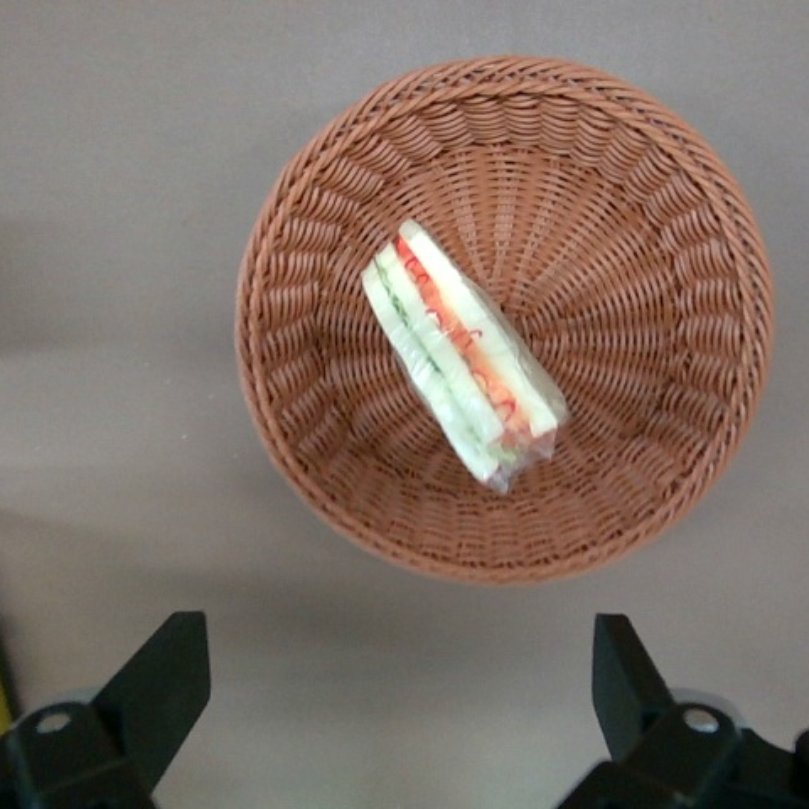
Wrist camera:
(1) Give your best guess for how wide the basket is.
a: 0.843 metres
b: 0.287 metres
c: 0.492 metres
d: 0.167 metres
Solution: b
